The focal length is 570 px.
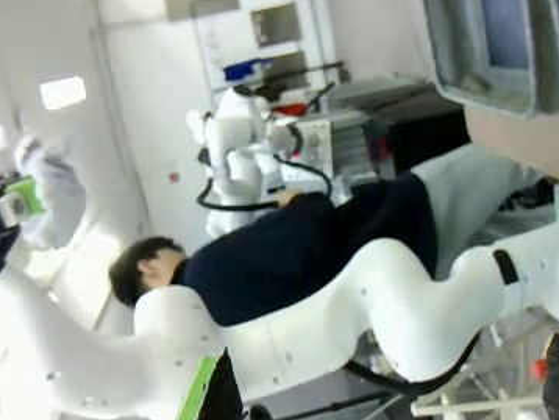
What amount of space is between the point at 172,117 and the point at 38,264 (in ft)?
10.449

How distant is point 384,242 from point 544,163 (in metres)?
0.278

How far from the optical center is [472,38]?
0.777 meters

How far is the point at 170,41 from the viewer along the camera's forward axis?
232.30 inches

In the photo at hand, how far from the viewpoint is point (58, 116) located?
4.156 m

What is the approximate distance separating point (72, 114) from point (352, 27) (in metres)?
2.632

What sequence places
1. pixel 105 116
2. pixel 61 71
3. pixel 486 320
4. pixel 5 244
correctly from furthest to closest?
pixel 105 116
pixel 61 71
pixel 486 320
pixel 5 244

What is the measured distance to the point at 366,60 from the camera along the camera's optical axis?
4938 mm

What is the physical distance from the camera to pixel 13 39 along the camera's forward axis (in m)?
3.525

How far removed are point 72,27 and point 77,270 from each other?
8.121 ft

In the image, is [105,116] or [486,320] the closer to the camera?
[486,320]

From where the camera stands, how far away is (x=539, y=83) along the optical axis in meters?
0.521

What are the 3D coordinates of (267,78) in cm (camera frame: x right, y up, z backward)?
(-14.5, 141.0, -610.7)

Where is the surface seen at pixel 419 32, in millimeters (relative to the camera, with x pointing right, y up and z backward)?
(876, 1149, -3497)

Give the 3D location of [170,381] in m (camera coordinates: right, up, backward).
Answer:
(-0.147, -0.224, -0.727)

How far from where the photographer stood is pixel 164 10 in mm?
5828

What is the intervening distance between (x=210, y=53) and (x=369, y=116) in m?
4.328

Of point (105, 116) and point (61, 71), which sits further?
point (105, 116)

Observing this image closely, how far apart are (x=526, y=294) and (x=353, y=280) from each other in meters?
0.254

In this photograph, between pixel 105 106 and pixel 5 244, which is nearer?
pixel 5 244

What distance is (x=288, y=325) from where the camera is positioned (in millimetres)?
761

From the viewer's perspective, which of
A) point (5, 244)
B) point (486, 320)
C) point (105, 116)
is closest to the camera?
point (5, 244)

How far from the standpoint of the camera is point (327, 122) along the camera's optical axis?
2.185 metres
